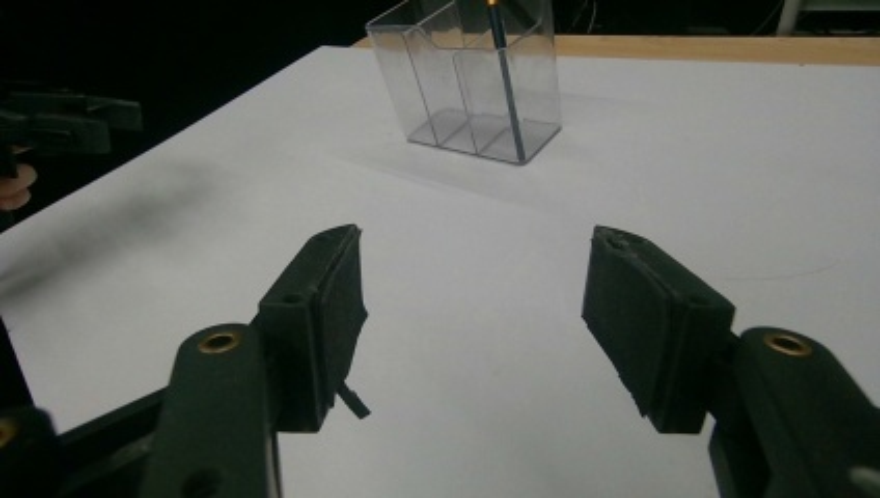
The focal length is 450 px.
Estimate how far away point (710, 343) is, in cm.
7.3
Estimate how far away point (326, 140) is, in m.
0.450
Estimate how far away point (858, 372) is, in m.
0.171
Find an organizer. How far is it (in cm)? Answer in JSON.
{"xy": [472, 81], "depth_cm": 30.2}
